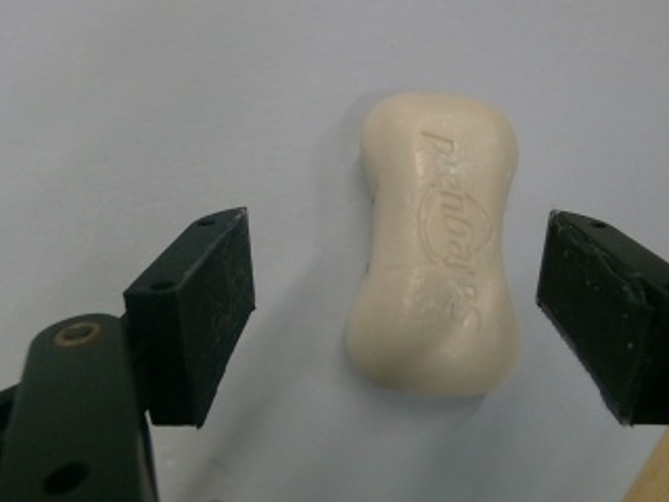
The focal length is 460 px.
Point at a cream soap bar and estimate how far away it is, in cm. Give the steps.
Position in the image: (437, 245)
Edges: (430, 95), (430, 392)
Size in the image = 392 − 95 = 297 px
Real size ≈ 9.0 cm
Distance from the camera = focal length × real size ÷ size in the image = 460 × 9.0 ÷ 297 = 13.9 cm
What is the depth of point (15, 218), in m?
0.14
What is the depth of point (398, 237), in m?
0.13
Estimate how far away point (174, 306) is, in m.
0.07
